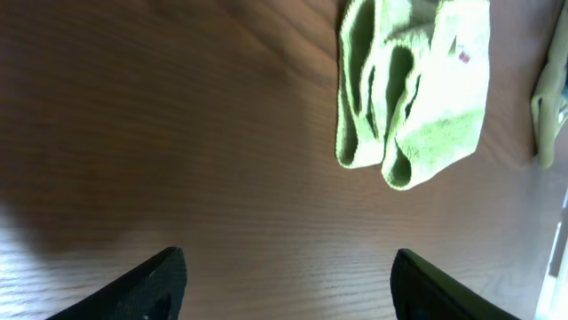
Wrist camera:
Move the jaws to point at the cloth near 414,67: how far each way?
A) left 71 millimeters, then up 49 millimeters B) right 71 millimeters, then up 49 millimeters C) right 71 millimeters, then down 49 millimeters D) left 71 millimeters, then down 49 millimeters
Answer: B)
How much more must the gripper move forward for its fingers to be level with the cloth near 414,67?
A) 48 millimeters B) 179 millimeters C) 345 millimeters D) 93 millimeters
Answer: D)
